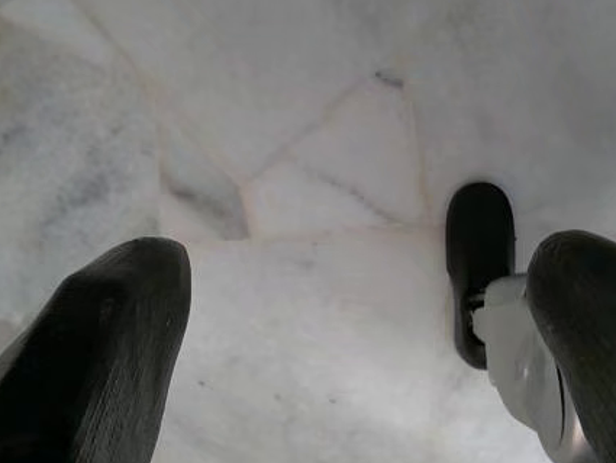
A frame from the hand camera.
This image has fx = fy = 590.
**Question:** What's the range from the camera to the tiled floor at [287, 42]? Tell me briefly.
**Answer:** Around 64.7 cm.

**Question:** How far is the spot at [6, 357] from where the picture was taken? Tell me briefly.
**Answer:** 6.8 cm or so.

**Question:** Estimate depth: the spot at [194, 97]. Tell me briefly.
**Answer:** Around 66.7 cm.

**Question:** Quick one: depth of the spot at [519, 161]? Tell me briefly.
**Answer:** 62.8 cm from the camera.

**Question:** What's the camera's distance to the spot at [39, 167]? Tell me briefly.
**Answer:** Depth: 70.0 cm.

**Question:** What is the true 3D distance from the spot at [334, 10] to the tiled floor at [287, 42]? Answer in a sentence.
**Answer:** I get 6.2 cm.

